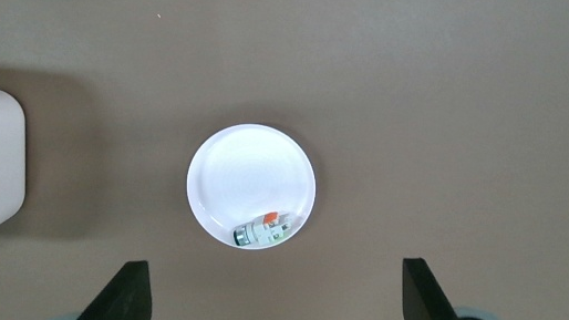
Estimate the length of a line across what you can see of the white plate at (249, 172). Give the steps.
True span ≈ 18.2 cm
Edge pixels: (187, 187), (314, 187)
Span in the image = 314 − 187 = 127 px
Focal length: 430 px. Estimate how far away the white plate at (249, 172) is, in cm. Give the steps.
Depth = focal length × true span ÷ span in the image = 430 × 18.2 ÷ 127 = 61.6 cm
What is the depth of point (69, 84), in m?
0.616
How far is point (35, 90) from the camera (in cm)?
61.8
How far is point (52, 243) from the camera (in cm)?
64.5
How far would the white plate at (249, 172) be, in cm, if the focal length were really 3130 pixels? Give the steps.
Depth = focal length × true span ÷ span in the image = 3130 × 18.2 ÷ 127 = 448.6 cm
